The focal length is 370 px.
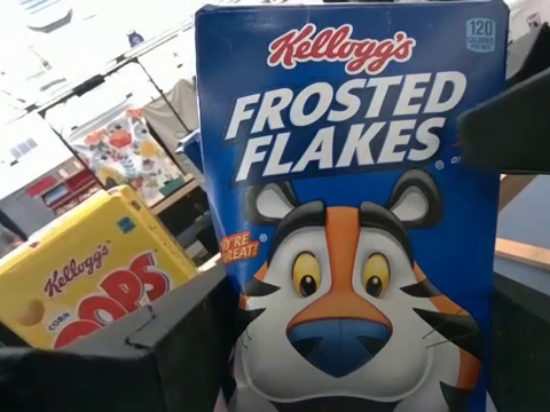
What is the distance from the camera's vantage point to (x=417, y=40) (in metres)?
0.074

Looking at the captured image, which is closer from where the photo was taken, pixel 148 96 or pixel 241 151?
pixel 241 151

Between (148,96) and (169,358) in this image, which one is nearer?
(169,358)

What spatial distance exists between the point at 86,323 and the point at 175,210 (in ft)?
10.561

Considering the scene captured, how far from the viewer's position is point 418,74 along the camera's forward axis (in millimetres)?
74

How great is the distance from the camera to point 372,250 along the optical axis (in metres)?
0.075

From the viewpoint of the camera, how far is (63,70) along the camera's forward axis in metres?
4.093

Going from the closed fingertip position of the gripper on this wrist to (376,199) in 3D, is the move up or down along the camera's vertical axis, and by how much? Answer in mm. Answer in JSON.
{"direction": "up", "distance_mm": 21}

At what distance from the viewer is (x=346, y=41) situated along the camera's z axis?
76 mm

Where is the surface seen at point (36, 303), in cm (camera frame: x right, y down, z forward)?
(-11.0, 4.5, 18.2)

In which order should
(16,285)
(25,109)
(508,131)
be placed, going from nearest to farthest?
(508,131) → (16,285) → (25,109)

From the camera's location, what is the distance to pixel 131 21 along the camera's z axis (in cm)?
416.2

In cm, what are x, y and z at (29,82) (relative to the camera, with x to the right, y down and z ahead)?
(-247.5, -124.9, 402.2)

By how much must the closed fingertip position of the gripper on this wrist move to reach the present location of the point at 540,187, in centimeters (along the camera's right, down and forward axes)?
(33.5, -4.6, 35.5)

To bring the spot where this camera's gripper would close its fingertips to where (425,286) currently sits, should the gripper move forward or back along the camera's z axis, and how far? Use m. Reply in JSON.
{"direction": "back", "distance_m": 0.033}

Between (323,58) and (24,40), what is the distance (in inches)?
190.80

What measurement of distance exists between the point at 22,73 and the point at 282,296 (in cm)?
484.1

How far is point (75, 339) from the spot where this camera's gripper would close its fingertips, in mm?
150

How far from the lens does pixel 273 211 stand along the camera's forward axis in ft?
0.256

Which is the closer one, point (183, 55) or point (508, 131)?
point (508, 131)

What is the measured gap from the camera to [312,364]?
3.03 inches

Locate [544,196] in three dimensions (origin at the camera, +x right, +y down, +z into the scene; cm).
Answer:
(34.8, -1.3, 44.3)

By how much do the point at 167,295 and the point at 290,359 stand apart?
0.029 meters

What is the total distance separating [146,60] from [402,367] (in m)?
4.766

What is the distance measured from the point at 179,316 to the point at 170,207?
131.57 inches

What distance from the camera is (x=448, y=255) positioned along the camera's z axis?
7.5cm

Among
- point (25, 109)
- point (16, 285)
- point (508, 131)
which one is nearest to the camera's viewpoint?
point (508, 131)
